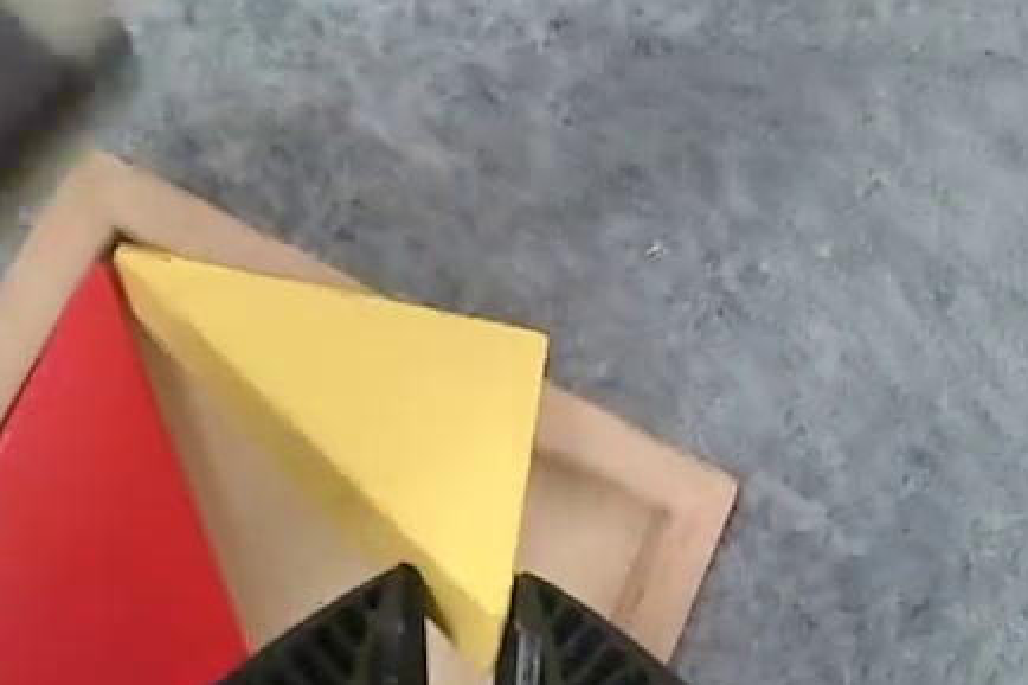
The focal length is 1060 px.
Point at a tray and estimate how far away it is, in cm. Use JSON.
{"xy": [666, 517], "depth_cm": 18.5}
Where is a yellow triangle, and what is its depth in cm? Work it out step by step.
Position in the image: (370, 399)
Edges: (289, 474), (451, 313)
Apparent size = sqrt((451 - 289)^2 + (474 - 313)^2) = 228 px
Real size: about 3.3 cm
Distance = focal length * real size / apparent size = 1060 * 3.3 / 228 = 15.3 cm
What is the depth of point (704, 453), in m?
0.195
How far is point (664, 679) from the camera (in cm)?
10.4
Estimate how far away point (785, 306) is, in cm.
20.2
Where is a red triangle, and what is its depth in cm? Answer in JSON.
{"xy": [39, 553], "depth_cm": 15.6}
